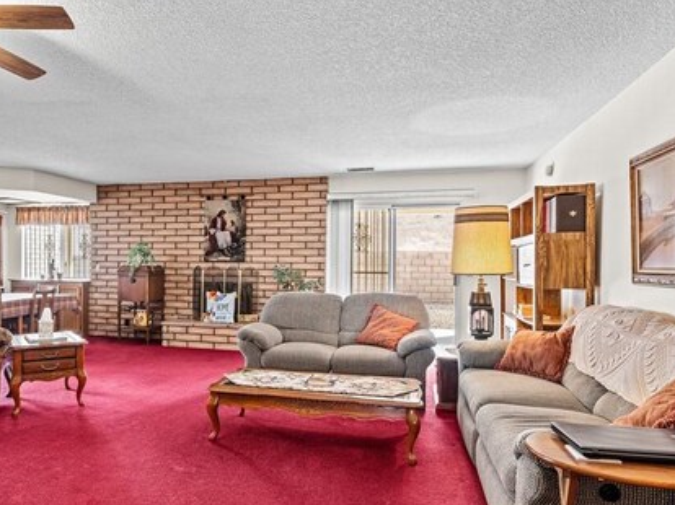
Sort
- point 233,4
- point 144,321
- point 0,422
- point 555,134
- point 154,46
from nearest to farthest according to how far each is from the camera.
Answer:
point 233,4
point 154,46
point 0,422
point 555,134
point 144,321

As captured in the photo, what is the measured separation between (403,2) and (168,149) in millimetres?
3202

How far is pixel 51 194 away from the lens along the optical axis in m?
6.04

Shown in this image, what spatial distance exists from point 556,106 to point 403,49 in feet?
5.14

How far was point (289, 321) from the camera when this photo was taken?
467 cm

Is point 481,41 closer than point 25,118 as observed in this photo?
Yes

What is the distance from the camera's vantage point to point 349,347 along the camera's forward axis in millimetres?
4233

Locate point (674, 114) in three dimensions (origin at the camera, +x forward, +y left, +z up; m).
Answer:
(2.82, -1.66, 0.69)

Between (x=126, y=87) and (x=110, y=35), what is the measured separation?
75cm

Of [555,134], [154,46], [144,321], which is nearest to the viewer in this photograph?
[154,46]

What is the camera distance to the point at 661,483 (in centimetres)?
137

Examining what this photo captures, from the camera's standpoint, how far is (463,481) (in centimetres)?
269

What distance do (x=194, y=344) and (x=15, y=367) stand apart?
2985 millimetres

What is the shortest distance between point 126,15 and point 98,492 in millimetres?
2217

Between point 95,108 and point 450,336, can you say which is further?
point 450,336

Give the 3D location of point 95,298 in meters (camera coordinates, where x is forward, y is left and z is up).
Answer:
(7.05, 3.55, -0.68)

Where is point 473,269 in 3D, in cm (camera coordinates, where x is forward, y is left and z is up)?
(398, -99, -13)

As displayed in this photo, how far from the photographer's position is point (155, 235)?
685 centimetres

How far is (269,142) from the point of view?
460 cm

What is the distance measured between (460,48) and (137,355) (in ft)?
15.6

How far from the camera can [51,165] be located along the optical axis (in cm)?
546

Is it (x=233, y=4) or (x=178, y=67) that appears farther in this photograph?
(x=178, y=67)

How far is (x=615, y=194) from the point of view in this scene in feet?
11.5
